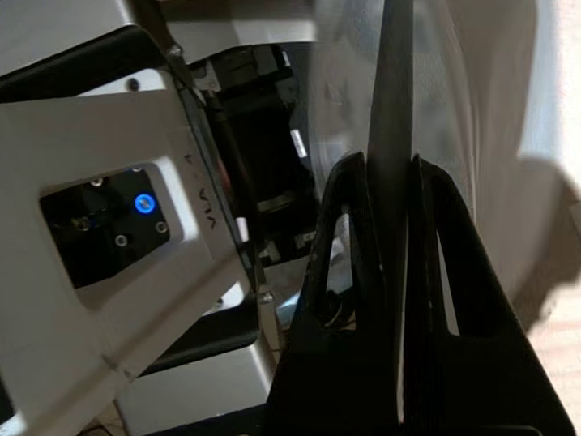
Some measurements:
<question>Where along the depth axis is pixel (209, 67), counting from the camera?
1. 43.1 cm
2. 80.5 cm</question>
<answer>2.</answer>
<question>Give me the direct distance from pixel (171, 120) to pixel (209, 67).
1. 144.3 cm
2. 43.4 cm
3. 79.1 cm</question>
<answer>2.</answer>
<question>Do you think pixel (11, 384) or pixel (144, 313) is closer to the camera?
1. pixel (144, 313)
2. pixel (11, 384)</question>
<answer>2.</answer>
<question>Okay, pixel (188, 430) versus pixel (550, 160): which one's closer to the camera?
1. pixel (188, 430)
2. pixel (550, 160)</question>
<answer>2.</answer>
<question>I'm trying to tell which is farther from the camera, pixel (171, 120) or pixel (68, 110).
1. pixel (68, 110)
2. pixel (171, 120)</question>
<answer>2.</answer>
<question>Estimate the true distance between pixel (11, 384) and pixel (68, 110).
1. 6.7 cm
2. 14.2 cm
3. 3.2 cm
4. 29.9 cm</question>
<answer>2.</answer>
